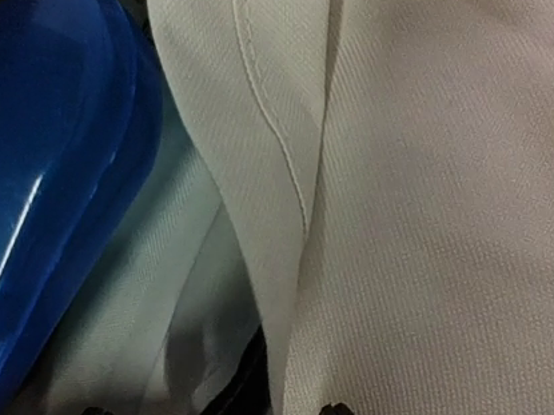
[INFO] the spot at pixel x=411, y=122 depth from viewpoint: 9.3 cm
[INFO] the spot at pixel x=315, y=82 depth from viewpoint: 9.7 cm
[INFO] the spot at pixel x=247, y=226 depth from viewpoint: 8.9 cm
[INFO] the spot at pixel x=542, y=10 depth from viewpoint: 8.2 cm
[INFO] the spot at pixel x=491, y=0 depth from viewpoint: 8.6 cm
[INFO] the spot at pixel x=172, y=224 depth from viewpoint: 10.0 cm
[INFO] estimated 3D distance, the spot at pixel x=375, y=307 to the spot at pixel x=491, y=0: 7.0 cm
